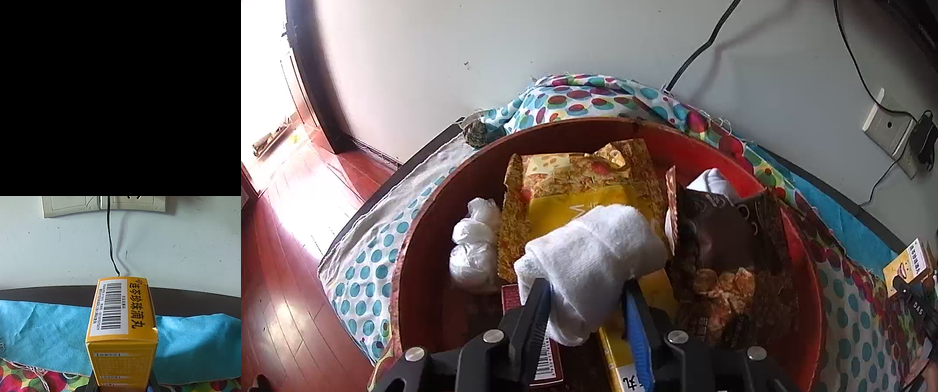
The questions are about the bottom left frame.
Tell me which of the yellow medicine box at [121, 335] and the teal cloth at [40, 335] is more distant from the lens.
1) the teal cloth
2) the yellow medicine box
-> 1
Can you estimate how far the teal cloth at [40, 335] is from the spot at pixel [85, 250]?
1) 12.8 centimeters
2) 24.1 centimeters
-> 1
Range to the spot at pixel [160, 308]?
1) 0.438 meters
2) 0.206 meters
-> 2
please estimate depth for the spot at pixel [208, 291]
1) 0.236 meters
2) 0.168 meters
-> 1
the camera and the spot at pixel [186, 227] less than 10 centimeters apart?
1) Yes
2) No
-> 2
